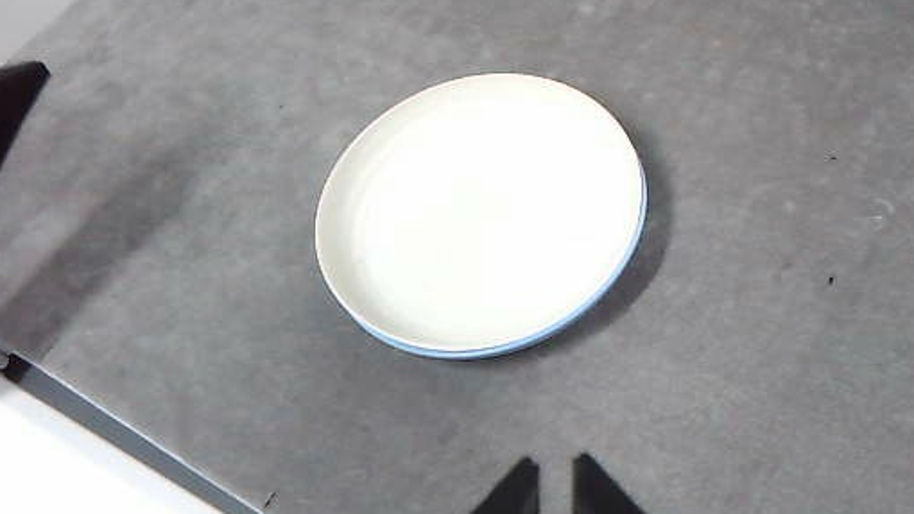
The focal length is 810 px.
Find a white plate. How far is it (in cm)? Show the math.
Location: (479, 215)
Edge pixels: (367, 328), (594, 102)
Apparent size = √((594 - 367)² + (328 - 102)²) = 320 px
Physical size ≈ 19.8 cm
Depth = focal length × physical size / apparent size = 810 × 19.8 / 320 = 50.1 cm
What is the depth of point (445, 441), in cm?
44.2
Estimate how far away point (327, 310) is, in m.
0.51
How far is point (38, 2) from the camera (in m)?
1.27
